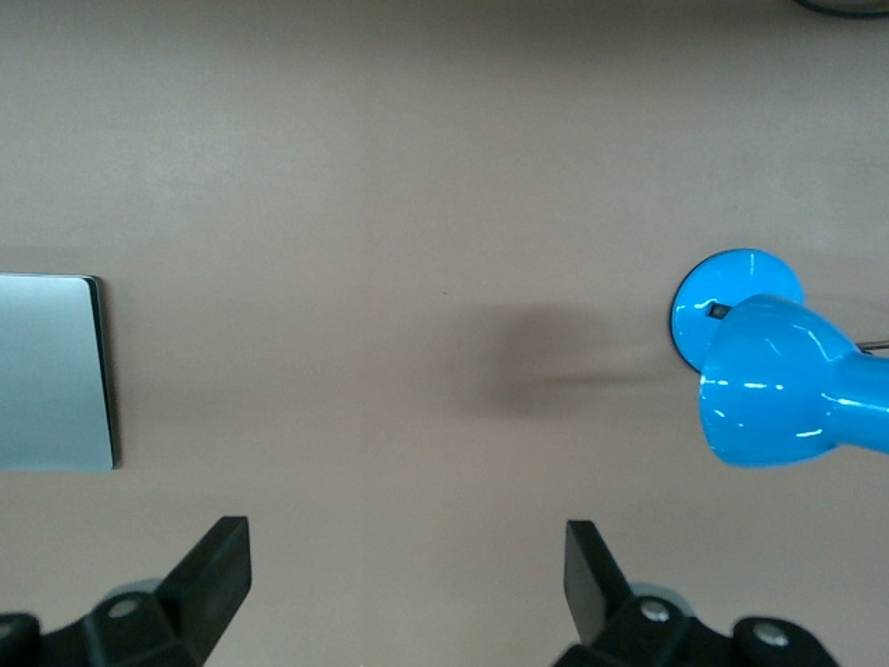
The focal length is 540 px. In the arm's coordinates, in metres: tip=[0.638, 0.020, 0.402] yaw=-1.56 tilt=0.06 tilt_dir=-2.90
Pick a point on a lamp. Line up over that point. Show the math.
Lamp: at (788, 392)
Going straight down, the gripper lands at: (427, 323)
Gap right in the image: about 0.219 m
Gap up in the image: about -0.006 m
Image right, in the arm's axes = (cos(yaw), sin(yaw)) = (cos(-1.56), sin(-1.56)) = (0.011, -1.000)
Image up, in the arm's axes = (-sin(yaw), cos(yaw)) = (1.000, 0.011)
Move = gap right * image right + gap up * image up = 0.219 * (0.011, -1.000) + (-0.006) * (1.000, 0.011) = (-0.004, -0.219) m
New position = tip + move = (0.638, 0.020) + (-0.004, -0.219) = (0.634, -0.199) m
Length of the move = sqrt((-0.004)^2 + (-0.219)^2) = 0.219 m
Lined up already (within 0.02 m)? 0.219 >= 0.02, so no
